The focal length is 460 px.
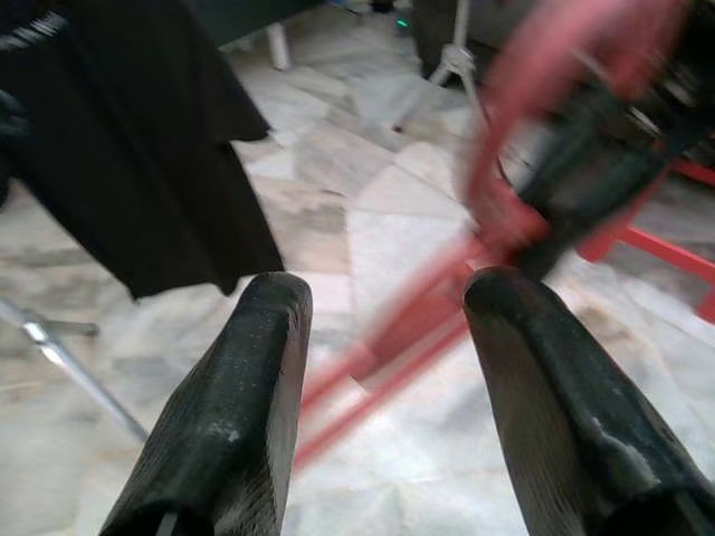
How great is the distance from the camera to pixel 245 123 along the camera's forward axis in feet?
1.891

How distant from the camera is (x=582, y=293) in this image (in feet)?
3.353

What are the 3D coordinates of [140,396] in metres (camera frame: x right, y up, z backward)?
(-0.455, -0.272, -0.908)

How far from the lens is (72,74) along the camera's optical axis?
0.522 metres

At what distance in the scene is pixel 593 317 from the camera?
979mm

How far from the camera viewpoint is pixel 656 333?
3.113ft

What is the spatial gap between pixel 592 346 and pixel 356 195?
119.8cm

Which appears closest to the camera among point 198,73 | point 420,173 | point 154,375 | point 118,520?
point 118,520

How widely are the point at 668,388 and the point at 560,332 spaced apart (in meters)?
1.014

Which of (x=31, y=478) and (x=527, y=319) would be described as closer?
(x=527, y=319)

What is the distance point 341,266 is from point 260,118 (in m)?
0.558

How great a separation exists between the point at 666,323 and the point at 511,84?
1.047 meters

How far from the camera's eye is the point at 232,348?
65mm

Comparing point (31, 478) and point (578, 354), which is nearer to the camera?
point (578, 354)

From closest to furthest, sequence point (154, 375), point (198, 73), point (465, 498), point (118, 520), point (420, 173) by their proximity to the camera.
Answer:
1. point (118, 520)
2. point (198, 73)
3. point (465, 498)
4. point (154, 375)
5. point (420, 173)

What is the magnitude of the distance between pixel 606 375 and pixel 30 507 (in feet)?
3.493

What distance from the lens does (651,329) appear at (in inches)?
37.51

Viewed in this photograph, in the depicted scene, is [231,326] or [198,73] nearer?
[231,326]

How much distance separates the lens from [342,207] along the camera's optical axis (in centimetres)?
122.1

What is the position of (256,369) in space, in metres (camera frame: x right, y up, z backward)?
(-0.015, -0.015, -0.062)

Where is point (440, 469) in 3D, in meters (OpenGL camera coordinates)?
(0.141, -0.373, -0.808)

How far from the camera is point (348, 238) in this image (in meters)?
1.152

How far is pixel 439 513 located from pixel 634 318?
0.592 metres
